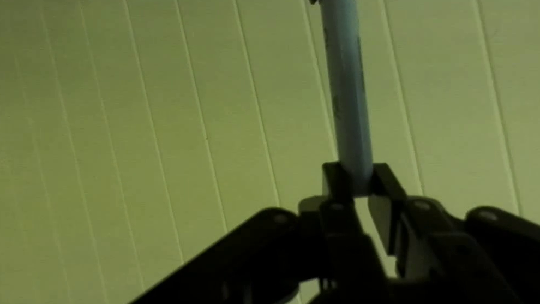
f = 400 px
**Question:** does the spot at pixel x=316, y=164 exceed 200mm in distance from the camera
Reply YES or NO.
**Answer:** YES

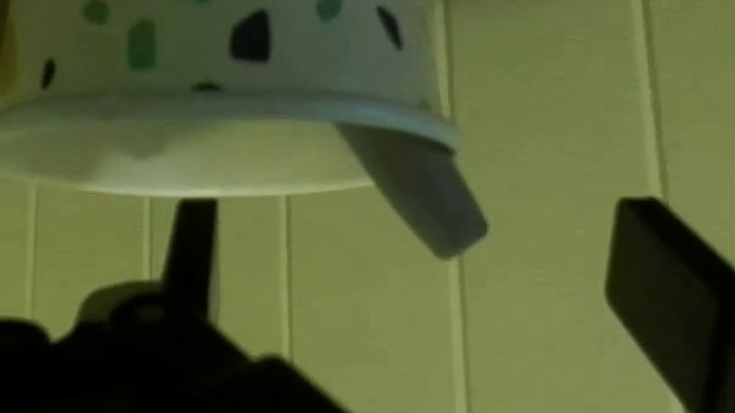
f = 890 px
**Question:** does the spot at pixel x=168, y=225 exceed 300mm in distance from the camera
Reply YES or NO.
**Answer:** YES

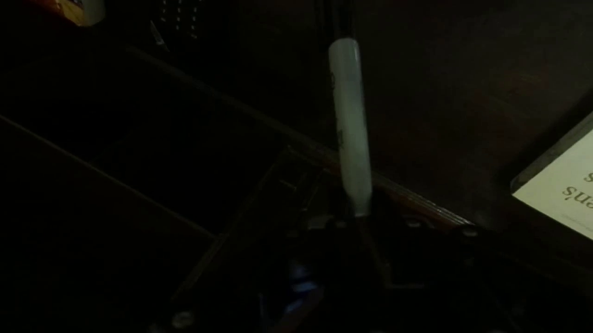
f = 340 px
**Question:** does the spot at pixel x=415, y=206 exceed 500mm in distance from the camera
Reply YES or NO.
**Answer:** NO

